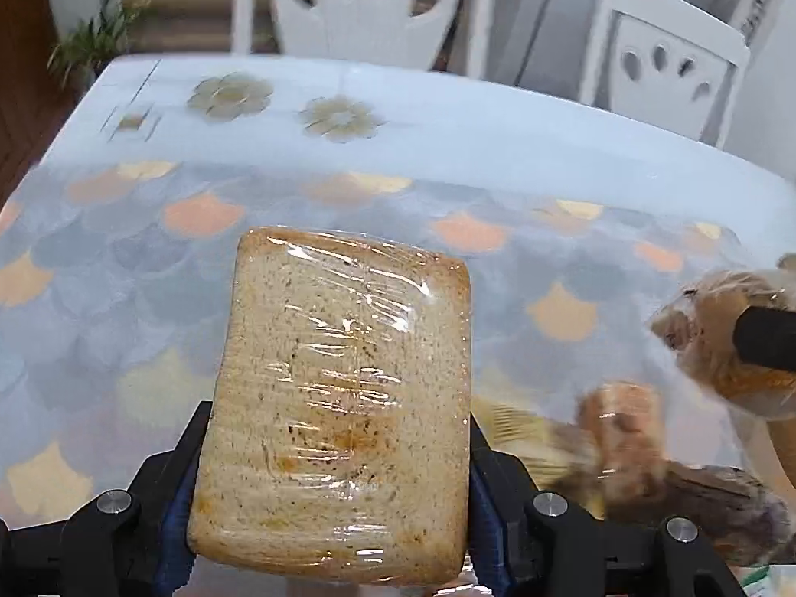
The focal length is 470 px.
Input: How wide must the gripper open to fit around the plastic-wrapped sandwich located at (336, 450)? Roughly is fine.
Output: About 5 cm
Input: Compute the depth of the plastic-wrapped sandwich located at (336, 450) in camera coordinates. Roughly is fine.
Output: About 8 cm
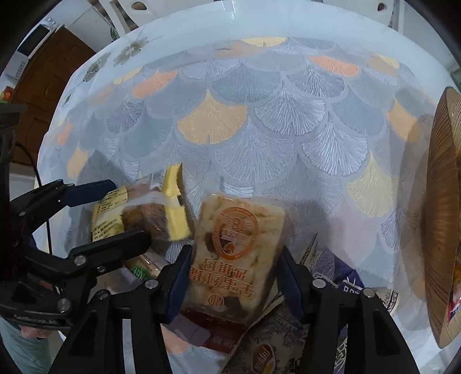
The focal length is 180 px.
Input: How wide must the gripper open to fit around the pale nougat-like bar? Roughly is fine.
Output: About 5 cm
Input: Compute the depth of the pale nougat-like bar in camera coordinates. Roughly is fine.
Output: About 9 cm
